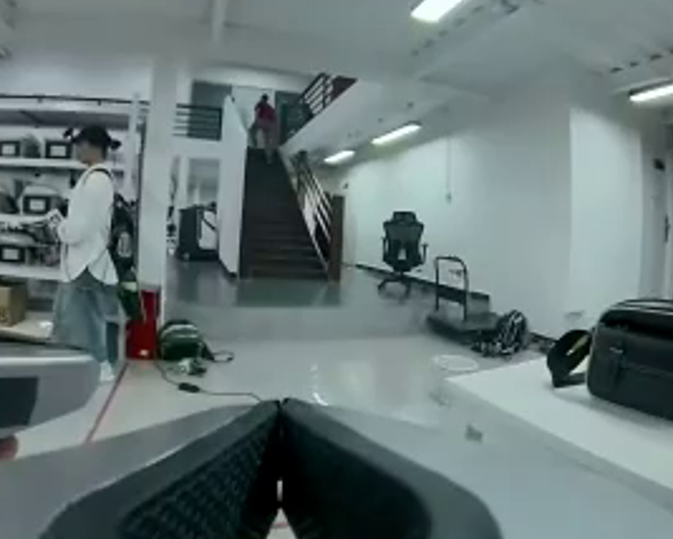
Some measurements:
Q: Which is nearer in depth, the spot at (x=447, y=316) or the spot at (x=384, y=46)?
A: The spot at (x=384, y=46).
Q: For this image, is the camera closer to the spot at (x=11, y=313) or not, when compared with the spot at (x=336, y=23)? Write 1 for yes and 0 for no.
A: 1
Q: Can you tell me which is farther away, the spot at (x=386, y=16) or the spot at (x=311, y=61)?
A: The spot at (x=311, y=61).
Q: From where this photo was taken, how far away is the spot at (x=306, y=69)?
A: About 10.8 ft.
